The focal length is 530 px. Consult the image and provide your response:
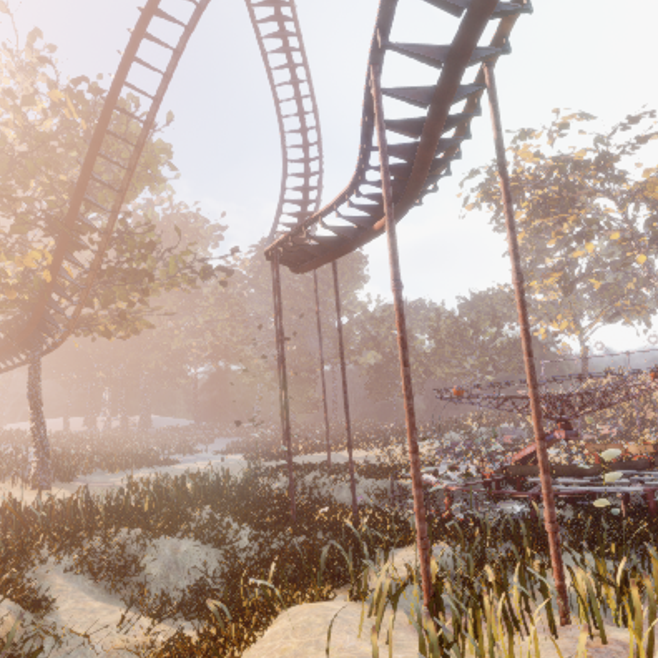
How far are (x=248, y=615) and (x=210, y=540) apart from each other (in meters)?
5.32

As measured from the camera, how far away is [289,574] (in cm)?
1295

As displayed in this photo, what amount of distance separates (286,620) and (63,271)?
18141 mm

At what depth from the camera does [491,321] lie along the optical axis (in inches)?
2904

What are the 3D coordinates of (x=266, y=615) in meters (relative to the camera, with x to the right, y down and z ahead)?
(-1.08, 5.09, 9.58)

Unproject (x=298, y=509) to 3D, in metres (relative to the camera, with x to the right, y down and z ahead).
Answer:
(-1.07, 6.55, 19.50)

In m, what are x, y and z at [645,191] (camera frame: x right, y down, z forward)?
(27.09, -11.72, 44.11)

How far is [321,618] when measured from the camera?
8763 mm

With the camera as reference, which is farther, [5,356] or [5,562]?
[5,356]

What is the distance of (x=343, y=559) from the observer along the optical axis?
13746 mm

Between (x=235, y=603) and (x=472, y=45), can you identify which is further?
(x=235, y=603)

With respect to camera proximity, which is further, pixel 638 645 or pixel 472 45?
pixel 472 45

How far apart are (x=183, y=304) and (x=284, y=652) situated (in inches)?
2988

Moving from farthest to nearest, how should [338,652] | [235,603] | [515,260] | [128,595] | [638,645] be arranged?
1. [128,595]
2. [235,603]
3. [515,260]
4. [338,652]
5. [638,645]

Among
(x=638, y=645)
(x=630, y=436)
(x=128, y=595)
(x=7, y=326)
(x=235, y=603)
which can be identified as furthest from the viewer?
(x=630, y=436)

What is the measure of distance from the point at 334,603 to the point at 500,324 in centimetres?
6800

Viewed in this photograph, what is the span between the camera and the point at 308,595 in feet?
32.8

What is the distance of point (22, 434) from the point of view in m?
46.7

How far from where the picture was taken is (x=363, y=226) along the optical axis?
1514 cm

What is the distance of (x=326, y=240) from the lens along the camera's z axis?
16.6 m

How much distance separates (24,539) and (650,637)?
1236cm

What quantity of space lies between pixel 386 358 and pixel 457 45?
2309 inches

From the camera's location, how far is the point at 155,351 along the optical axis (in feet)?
230
